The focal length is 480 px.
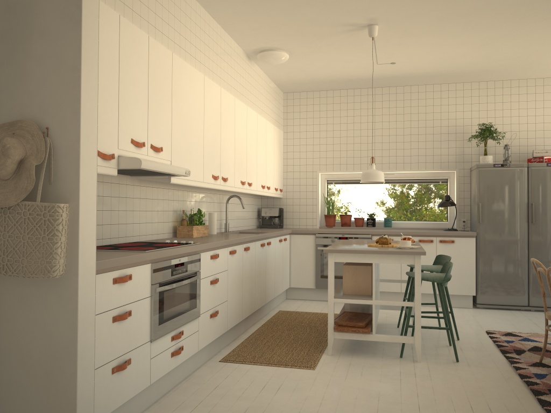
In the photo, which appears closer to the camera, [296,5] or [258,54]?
[296,5]

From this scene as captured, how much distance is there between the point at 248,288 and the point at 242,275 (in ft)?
0.83

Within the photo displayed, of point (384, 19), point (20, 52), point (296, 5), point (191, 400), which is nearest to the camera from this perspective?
point (20, 52)

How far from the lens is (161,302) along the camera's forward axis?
9.29ft

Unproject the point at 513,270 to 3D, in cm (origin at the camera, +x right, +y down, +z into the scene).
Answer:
(283, 80, 568)

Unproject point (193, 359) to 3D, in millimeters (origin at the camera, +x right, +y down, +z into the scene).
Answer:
(-589, 1132, 3449)

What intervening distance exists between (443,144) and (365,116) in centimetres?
111

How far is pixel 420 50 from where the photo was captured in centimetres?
511

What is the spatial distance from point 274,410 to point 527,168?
176 inches

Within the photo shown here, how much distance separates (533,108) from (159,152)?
5.08 meters

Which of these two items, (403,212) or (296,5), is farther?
(403,212)

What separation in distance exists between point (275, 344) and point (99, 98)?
2534 mm

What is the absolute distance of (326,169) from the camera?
6773 millimetres

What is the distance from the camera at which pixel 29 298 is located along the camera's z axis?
209 centimetres

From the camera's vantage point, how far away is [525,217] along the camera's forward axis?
5660mm

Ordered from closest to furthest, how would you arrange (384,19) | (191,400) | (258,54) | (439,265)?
(191,400)
(384,19)
(439,265)
(258,54)

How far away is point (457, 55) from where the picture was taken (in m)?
5.25

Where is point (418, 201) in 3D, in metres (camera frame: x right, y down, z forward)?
(1.98, -0.01, 6.63)

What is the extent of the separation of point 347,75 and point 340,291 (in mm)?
3076

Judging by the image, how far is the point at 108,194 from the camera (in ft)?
10.8

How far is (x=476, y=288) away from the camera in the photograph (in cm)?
580

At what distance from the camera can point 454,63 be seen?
18.2 feet

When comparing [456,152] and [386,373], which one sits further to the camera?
[456,152]
